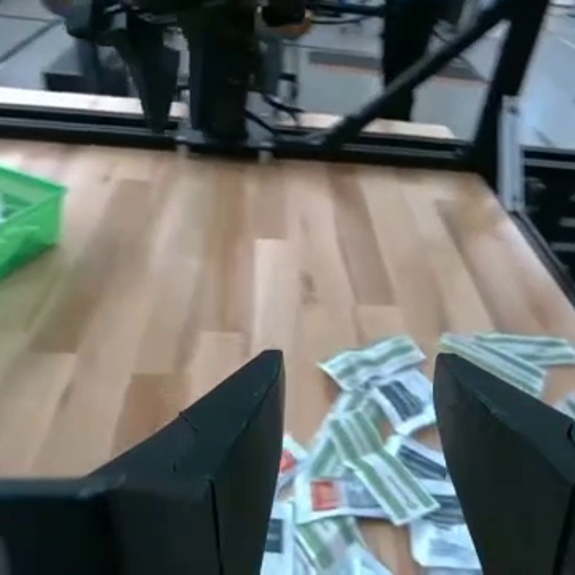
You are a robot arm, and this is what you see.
If the centre marker had to be moved to sit on the green bin at (15, 240), should the marker go right or left?
1) left
2) right
1

Viewed in portrait after an anticlockwise quarter-turn, does the green bin at (15, 240) lie toward the top or bottom?
1) top
2) bottom
2

